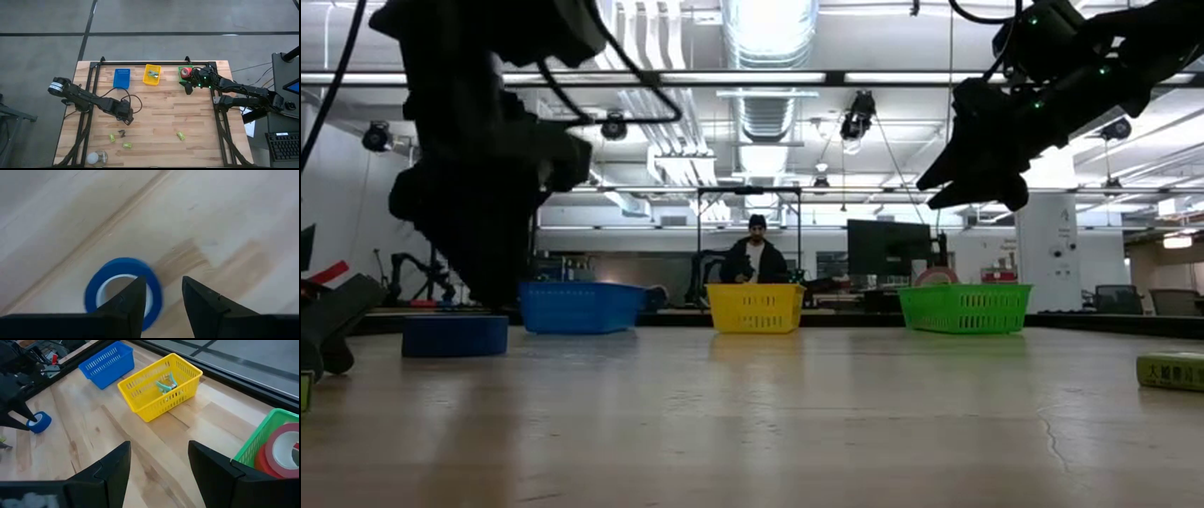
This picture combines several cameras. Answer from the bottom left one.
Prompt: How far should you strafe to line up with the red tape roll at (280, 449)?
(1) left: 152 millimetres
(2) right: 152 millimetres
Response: 2

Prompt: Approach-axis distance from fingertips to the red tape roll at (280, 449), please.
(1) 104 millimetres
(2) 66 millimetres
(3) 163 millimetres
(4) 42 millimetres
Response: 2

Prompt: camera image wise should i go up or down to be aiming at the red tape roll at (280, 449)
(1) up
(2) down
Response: 2

